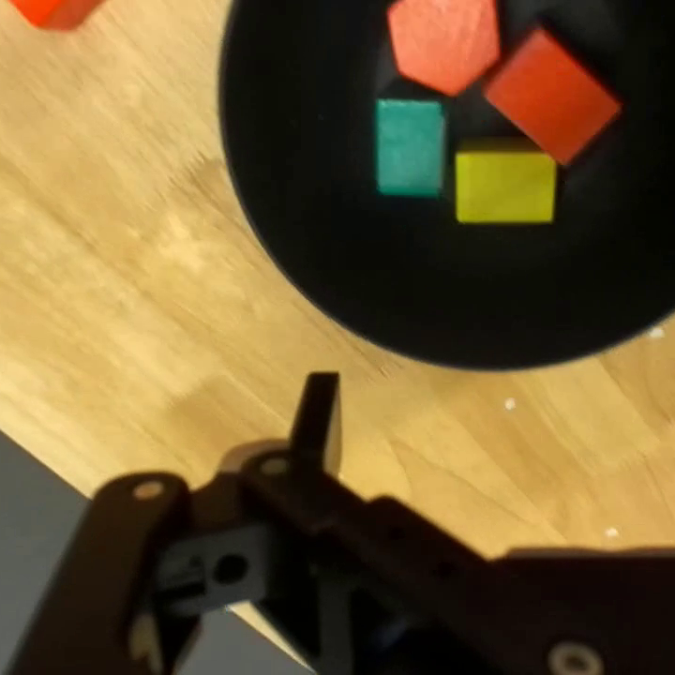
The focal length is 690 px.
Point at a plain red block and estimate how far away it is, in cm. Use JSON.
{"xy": [553, 96], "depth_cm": 22.1}
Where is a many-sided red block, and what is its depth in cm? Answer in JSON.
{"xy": [445, 41], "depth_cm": 22.6}
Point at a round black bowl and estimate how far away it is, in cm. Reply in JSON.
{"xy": [499, 292], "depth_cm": 27.7}
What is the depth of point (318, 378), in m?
0.150
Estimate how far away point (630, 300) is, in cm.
24.2
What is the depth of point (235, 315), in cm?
33.2
